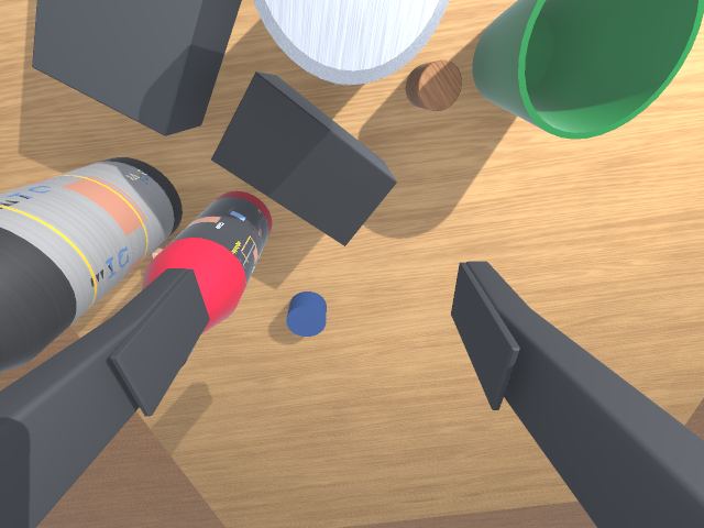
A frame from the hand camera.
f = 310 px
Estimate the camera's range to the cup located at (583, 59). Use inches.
7.3 inches
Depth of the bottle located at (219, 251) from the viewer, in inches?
6.6 inches
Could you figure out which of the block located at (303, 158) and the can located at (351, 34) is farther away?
The block
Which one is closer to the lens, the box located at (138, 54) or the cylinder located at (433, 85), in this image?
The box
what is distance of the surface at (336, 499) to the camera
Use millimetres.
505 millimetres
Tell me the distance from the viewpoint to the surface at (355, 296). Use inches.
11.9 inches
